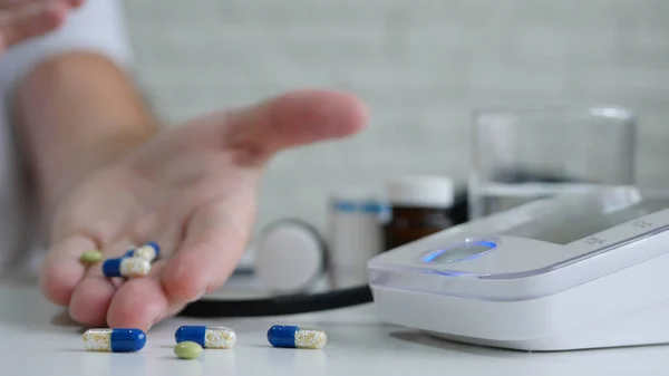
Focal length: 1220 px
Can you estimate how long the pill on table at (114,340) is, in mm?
Probably 20 mm.
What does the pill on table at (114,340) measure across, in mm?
Roughly 8 mm.
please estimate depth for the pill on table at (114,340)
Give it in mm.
About 406 mm.
